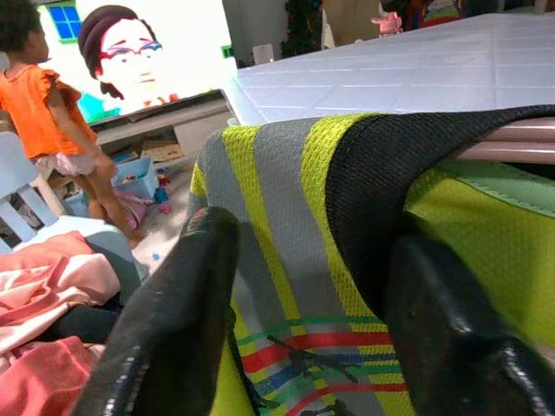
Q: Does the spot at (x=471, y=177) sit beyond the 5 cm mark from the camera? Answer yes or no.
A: yes
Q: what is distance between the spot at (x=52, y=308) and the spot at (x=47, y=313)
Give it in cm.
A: 0.9
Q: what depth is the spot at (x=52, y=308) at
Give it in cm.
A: 36.8
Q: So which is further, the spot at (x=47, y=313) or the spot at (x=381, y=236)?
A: spot at (x=47, y=313)
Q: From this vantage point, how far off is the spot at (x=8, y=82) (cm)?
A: 112.5
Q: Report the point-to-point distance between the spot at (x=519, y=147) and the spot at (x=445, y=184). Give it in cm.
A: 1.7
